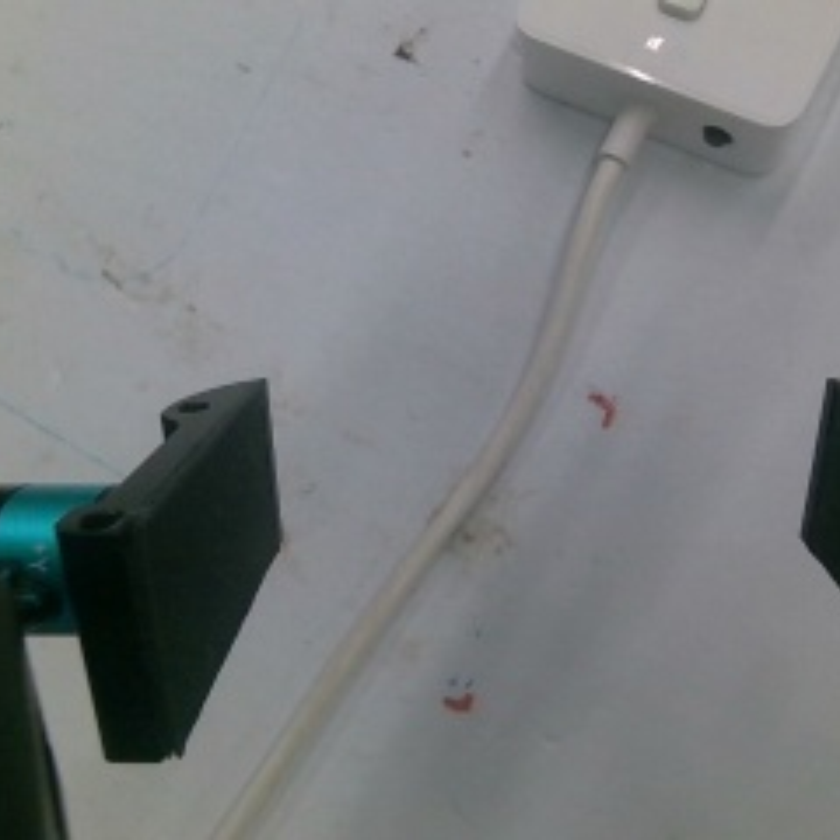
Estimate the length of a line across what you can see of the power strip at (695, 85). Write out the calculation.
Actual size: about 8.5 cm
Endpoints: (530, 85), (820, 85)
Apparent size = 820 - 530 = 290 px
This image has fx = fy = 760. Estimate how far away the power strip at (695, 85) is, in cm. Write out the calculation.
Distance = focal length * actual size / apparent size = 760 * 8.5 / 290 = 22.3 cm
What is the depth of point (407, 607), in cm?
23.0
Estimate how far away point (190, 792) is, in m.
0.235
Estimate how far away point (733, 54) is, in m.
0.204
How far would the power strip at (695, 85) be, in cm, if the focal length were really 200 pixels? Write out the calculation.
Distance = focal length * actual size / apparent size = 200 * 8.5 / 290 = 5.9 cm
